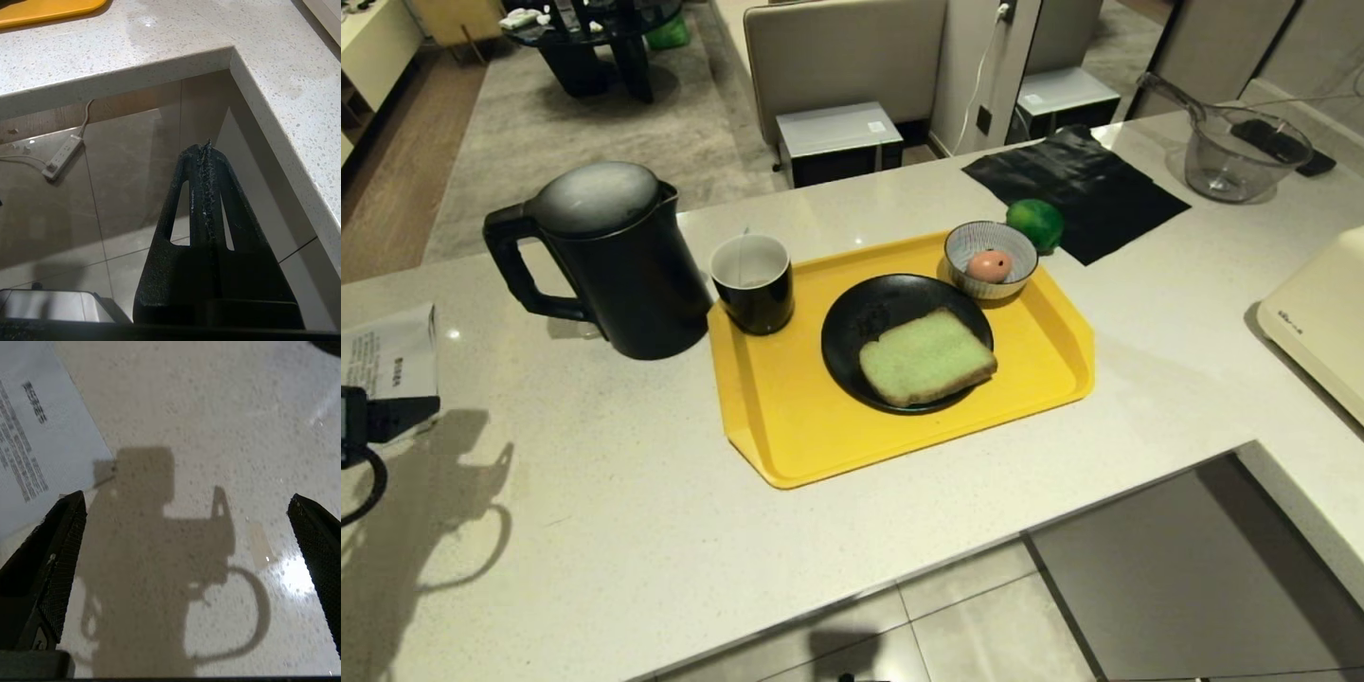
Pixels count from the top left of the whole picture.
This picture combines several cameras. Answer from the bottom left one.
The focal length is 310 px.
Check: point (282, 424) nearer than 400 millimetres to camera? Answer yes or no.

Yes.

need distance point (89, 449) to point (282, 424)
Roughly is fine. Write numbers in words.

One hundred sixty-nine millimetres.

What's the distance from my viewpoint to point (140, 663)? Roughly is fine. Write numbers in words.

Two hundred sixty-nine millimetres.

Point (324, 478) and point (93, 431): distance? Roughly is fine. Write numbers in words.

Two hundred three millimetres.

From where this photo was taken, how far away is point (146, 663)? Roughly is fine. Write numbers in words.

Two hundred sixty-eight millimetres.

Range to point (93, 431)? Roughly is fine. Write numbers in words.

Two hundred seventy-nine millimetres.

